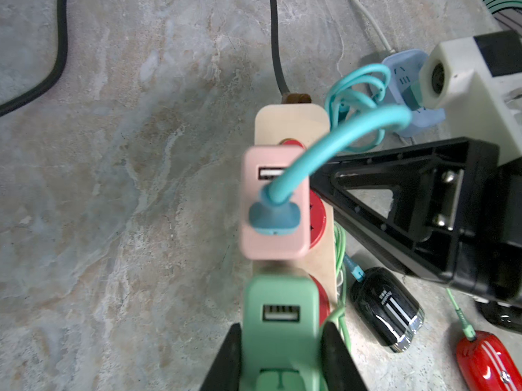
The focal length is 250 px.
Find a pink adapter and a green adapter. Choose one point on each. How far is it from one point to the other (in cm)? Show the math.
Pink adapter: pixel (274, 245), depth ≈ 8.7 cm
Green adapter: pixel (277, 309), depth ≈ 8.3 cm
Offset across the image ≈ 1.9 cm
Depth offset = 8.7 - 8.3 = 0.4 cm
Total distance = √(offset across the image² + depth offset²) = √(1.9² + 0.4²) = 1.9 cm
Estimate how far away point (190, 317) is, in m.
0.22
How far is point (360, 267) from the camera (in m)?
0.27
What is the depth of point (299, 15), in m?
0.33
